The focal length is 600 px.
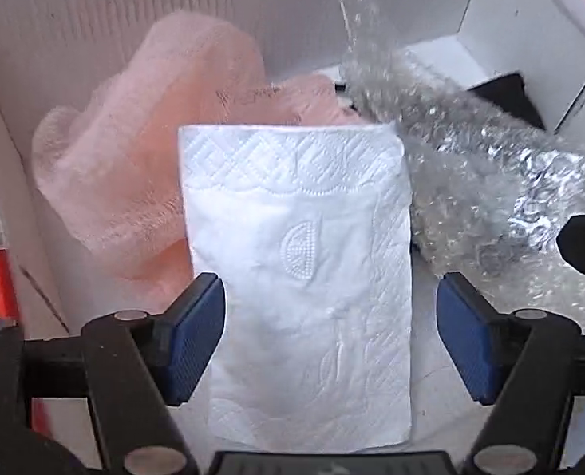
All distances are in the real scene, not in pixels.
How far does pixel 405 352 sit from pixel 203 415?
0.082 m

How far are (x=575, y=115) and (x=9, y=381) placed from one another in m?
0.281

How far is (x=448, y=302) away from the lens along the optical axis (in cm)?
12.8

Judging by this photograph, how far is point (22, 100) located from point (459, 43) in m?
0.252

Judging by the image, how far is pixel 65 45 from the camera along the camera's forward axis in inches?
9.02

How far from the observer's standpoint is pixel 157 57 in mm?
179

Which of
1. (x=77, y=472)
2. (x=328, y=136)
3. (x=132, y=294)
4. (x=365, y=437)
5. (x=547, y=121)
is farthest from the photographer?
(x=547, y=121)

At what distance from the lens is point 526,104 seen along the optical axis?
290mm

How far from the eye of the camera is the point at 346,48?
315 millimetres

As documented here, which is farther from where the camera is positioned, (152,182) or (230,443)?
(230,443)

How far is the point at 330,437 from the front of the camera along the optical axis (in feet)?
0.712

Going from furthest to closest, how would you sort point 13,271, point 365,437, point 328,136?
point 365,437, point 328,136, point 13,271

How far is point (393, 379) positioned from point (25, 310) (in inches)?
5.23

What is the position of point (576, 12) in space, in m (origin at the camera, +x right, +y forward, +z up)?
(0.134, 0.244, 0.103)

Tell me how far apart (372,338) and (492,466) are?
0.153 meters

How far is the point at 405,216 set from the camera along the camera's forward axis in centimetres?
20.2

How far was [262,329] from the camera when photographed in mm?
200

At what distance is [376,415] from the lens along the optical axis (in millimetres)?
220

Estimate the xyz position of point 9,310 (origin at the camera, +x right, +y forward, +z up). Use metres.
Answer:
(-0.073, 0.142, -0.021)

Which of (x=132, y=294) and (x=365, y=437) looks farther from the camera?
(x=132, y=294)

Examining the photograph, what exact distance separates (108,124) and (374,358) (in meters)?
0.123

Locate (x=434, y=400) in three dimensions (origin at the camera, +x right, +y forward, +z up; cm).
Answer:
(5.8, 24.0, -7.0)
